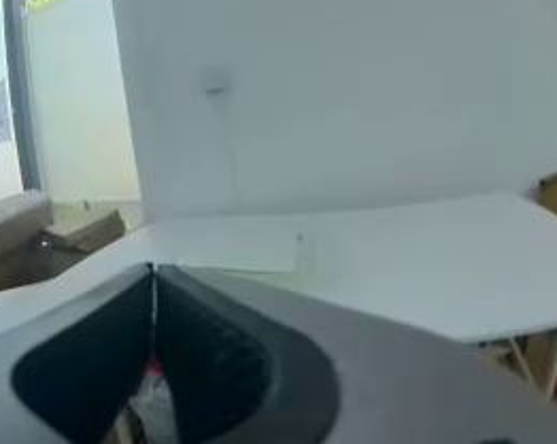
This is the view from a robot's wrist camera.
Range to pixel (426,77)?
Estimated at 1031 mm.

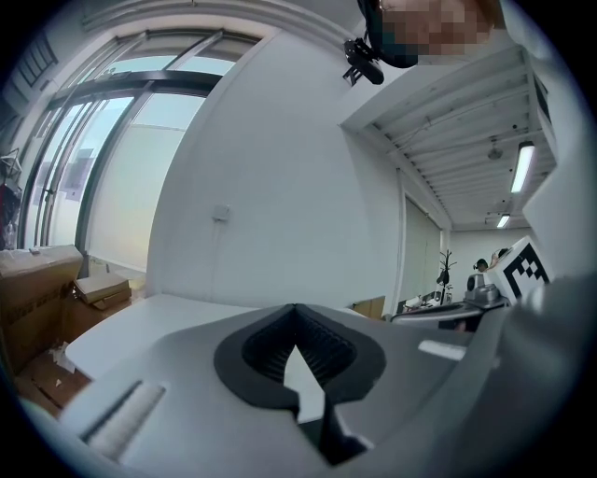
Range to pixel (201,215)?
Estimated at 692 mm.

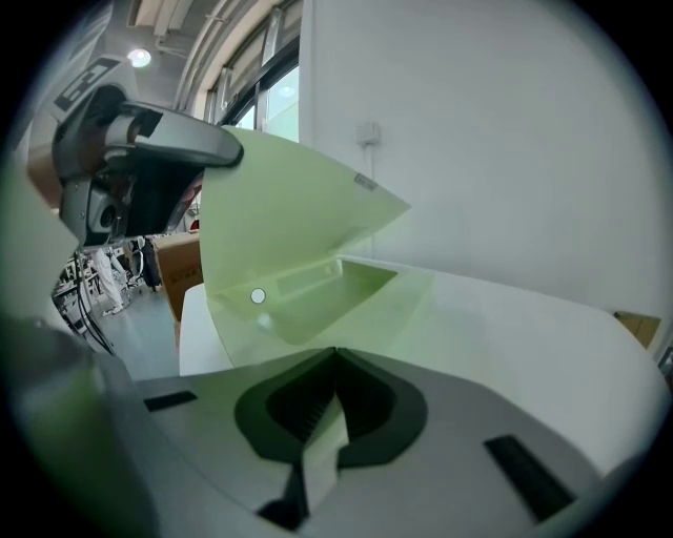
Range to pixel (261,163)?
Estimated at 107 mm.

